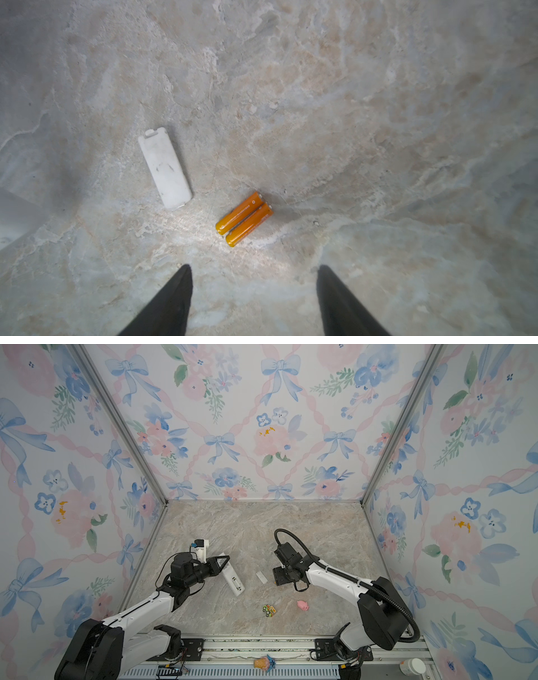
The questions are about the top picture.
Would a ruler show the battery cover at [164, 168] as wider than 0.05 m? no
